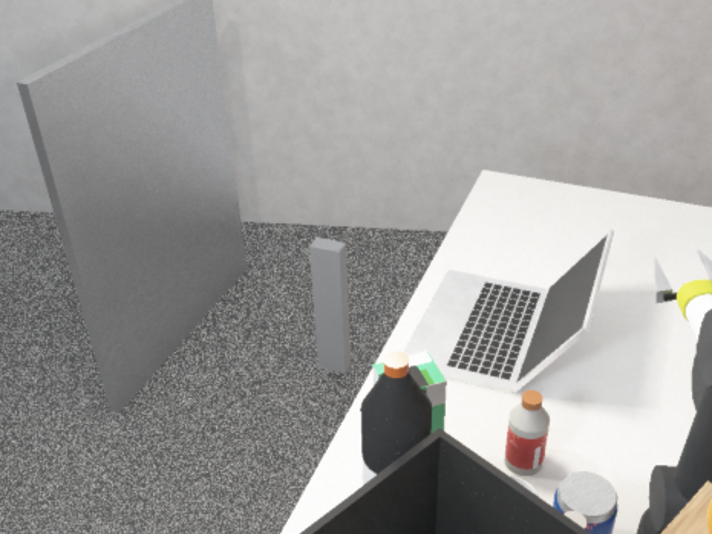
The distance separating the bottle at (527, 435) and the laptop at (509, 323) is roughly 0.36 m.
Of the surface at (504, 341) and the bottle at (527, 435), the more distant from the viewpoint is the surface at (504, 341).
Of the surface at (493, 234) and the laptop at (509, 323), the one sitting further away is the surface at (493, 234).
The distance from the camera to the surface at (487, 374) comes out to 1.35 m.
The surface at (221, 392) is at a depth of 2.73 m.
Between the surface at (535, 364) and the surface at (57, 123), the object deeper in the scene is the surface at (57, 123).
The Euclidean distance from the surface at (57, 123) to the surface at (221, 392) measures 1.02 m.
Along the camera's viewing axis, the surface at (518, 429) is 1.13 m out.
